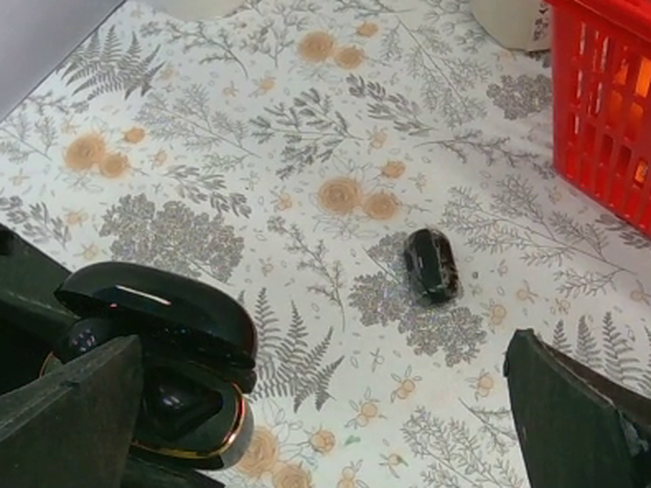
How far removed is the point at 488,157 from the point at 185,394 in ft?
1.593

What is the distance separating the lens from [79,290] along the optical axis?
154 millimetres

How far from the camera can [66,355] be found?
0.529 ft

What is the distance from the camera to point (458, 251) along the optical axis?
1.820ft

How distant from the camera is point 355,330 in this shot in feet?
1.777

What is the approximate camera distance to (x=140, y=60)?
72.2cm

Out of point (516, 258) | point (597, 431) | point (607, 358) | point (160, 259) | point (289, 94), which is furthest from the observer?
point (289, 94)

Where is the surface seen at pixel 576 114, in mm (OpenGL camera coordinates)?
(180, 93, -465)

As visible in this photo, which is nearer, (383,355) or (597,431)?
(597,431)

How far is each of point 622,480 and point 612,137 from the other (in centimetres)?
41.0

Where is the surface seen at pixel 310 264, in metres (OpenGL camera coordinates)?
(-0.013, -0.019, -0.575)

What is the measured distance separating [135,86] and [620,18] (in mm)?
515

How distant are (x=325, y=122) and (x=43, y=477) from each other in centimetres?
56.4

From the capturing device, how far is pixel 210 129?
66.2 cm

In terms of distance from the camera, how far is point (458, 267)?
1.799ft

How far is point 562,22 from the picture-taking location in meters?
0.396

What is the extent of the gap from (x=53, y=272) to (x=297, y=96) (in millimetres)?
504

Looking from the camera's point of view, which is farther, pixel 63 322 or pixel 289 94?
pixel 289 94

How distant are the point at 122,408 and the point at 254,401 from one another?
0.410 metres

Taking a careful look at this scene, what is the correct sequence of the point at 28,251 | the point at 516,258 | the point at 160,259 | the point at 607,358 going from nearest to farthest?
the point at 28,251 → the point at 607,358 → the point at 516,258 → the point at 160,259

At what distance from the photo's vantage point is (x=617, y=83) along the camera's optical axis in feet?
1.322

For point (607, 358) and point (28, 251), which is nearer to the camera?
point (28, 251)

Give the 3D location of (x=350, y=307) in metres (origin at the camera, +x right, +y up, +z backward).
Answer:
(0.021, -0.054, -0.551)
